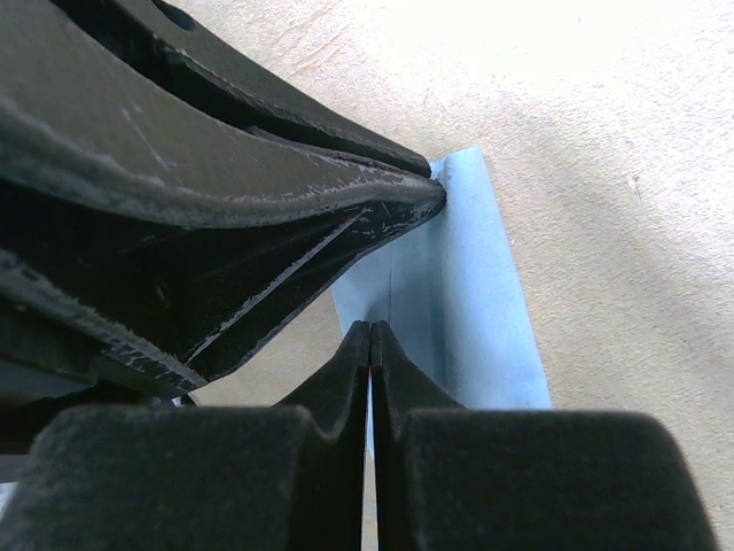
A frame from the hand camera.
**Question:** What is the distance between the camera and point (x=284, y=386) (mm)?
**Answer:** The depth of point (x=284, y=386) is 176 millimeters.

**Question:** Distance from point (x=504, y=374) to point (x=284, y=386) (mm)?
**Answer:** Point (x=284, y=386) and point (x=504, y=374) sit about 86 millimeters from each other.

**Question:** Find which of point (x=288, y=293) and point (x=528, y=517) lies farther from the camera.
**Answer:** Comparing point (x=288, y=293) with point (x=528, y=517), the object at greater depth is point (x=288, y=293).

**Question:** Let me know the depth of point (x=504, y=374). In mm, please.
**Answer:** The camera sees point (x=504, y=374) at a depth of 131 millimeters.

